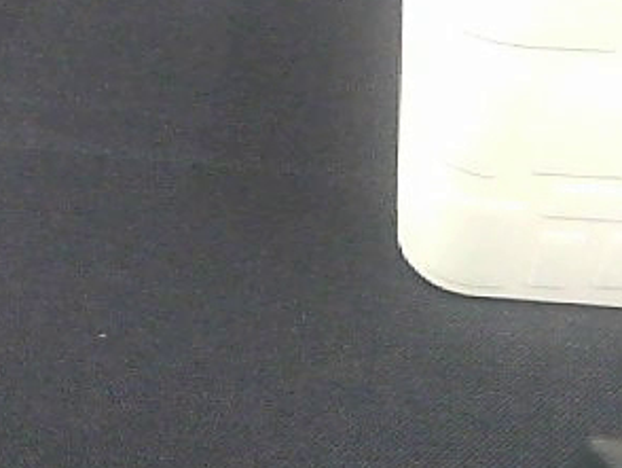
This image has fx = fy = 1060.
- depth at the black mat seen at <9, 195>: 47.2 centimetres
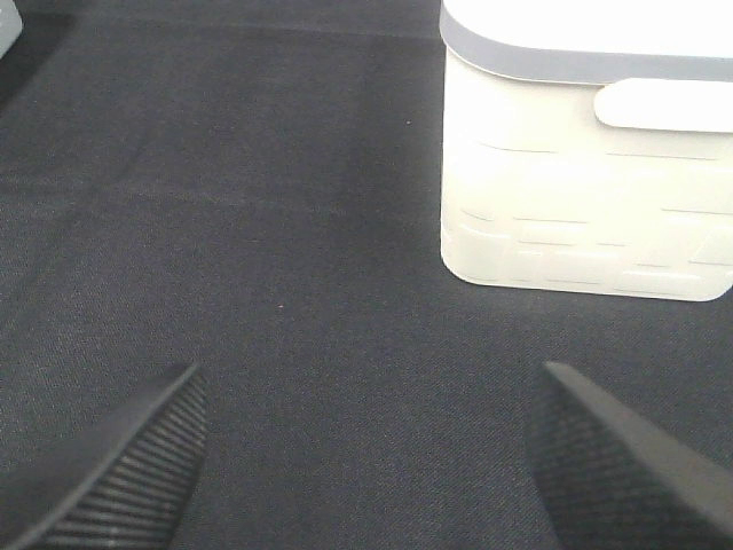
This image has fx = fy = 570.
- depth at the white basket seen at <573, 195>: 36.2 centimetres
